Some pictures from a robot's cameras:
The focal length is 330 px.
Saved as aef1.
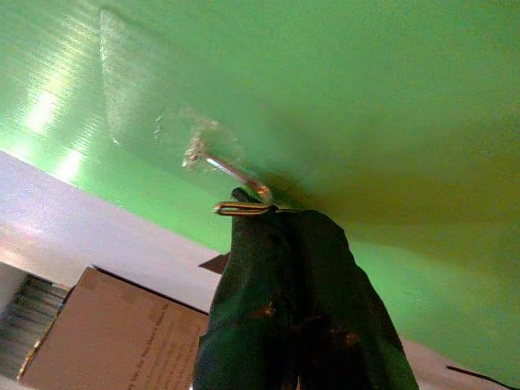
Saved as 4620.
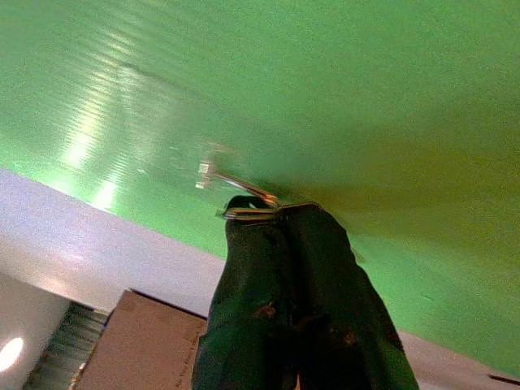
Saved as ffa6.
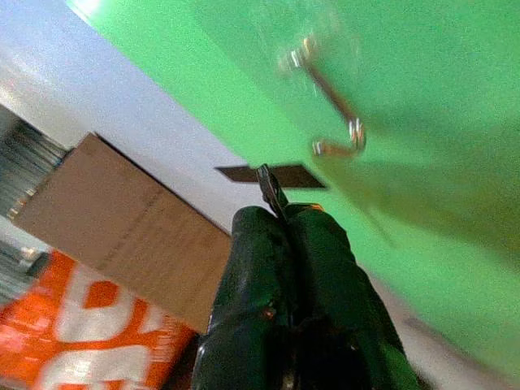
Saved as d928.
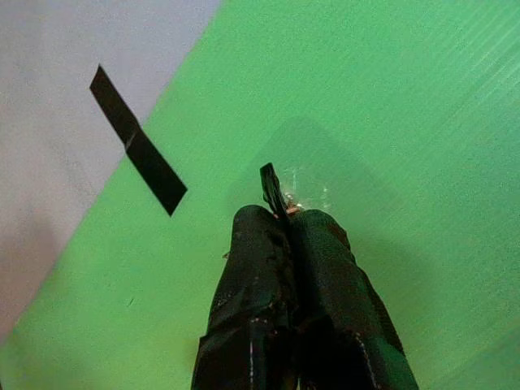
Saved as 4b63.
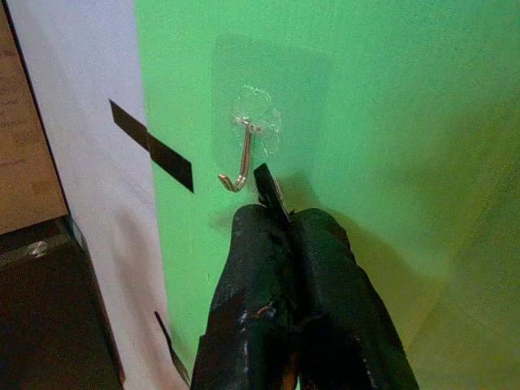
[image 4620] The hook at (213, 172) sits 9.4 cm from the camera.
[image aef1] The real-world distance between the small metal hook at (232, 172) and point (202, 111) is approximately 1.8 cm.
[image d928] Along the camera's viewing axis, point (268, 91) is 13.5 cm out.
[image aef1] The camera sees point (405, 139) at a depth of 6.9 cm.
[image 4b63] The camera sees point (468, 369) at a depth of 8.8 cm.
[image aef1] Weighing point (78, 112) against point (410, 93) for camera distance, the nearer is point (410, 93).
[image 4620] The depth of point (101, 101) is 8.0 cm.
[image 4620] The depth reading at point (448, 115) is 6.1 cm.
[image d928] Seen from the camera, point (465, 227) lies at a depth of 9.8 cm.
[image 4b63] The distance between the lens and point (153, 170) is 19.7 cm.
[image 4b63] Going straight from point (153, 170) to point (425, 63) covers 16.4 cm.
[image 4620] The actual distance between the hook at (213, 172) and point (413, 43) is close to 5.9 cm.
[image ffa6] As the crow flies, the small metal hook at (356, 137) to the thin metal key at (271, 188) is 2.8 cm.
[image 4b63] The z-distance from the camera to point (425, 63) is 6.7 cm.
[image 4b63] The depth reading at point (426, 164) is 7.4 cm.
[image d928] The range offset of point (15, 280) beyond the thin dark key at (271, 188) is 13.0 cm.
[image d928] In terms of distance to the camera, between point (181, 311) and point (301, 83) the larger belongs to point (181, 311).
